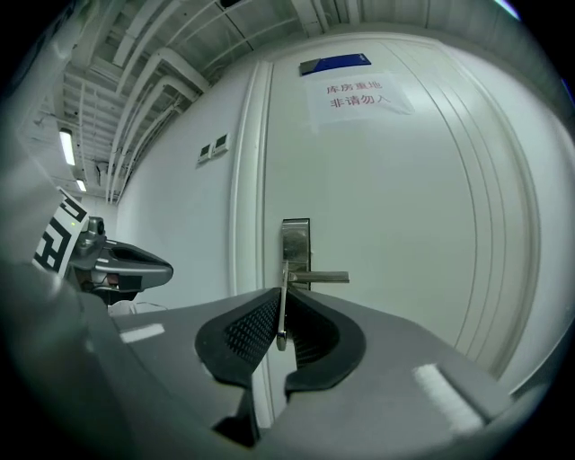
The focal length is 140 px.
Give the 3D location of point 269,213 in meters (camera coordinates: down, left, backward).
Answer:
(-0.032, 0.046, -0.359)

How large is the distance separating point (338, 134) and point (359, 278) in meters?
0.354

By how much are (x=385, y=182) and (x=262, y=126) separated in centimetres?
41.8

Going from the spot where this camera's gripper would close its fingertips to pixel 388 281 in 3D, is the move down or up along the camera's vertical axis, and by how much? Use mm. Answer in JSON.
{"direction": "down", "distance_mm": 66}

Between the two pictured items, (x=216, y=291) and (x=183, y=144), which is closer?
(x=216, y=291)

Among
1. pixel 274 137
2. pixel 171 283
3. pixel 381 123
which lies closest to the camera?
pixel 381 123

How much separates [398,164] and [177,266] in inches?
35.68

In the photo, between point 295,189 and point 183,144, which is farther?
point 183,144

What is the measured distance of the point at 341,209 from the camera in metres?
0.287

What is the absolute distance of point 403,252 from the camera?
228 millimetres

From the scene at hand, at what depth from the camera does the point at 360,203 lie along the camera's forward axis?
0.893ft

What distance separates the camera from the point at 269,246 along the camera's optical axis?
350 millimetres

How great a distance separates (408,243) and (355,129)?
298mm

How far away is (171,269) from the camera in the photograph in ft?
0.499

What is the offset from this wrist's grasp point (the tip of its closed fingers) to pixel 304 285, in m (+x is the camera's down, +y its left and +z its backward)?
(0.084, -0.048, -0.188)

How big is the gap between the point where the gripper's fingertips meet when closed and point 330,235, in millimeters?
215

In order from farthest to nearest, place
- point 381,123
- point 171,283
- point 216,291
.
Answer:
point 171,283 → point 216,291 → point 381,123

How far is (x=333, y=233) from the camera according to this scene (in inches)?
11.43

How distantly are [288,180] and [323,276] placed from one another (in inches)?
9.70

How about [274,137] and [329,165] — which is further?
[274,137]

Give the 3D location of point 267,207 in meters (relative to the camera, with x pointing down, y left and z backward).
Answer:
(-0.050, 0.051, -0.362)

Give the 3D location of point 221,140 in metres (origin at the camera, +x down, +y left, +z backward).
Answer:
(-0.354, 0.270, -0.480)

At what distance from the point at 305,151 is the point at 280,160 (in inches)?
2.92

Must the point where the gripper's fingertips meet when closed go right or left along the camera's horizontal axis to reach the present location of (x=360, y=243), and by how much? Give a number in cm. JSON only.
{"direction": "right", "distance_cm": 16.5}

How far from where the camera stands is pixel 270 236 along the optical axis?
1.150 feet

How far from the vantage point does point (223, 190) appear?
1.466ft

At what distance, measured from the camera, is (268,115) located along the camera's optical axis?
0.402m
